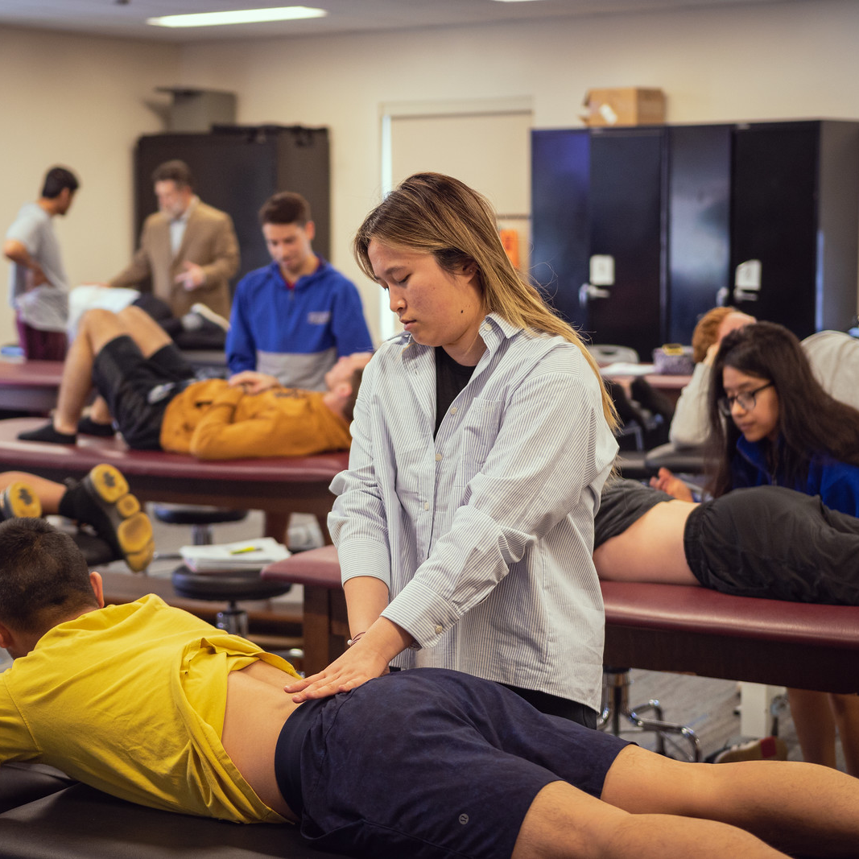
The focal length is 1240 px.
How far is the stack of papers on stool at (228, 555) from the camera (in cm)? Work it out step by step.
Opposite edges: (183, 561), (288, 550)
Real span across the line of sight ~ 28.8 cm
Span in the image = sqrt((288 - 183)**2 + (561 - 550)**2) = 106 px
Depth = focal length * real span / span in the image = 1240 * 28.8 / 106 = 336.9 cm
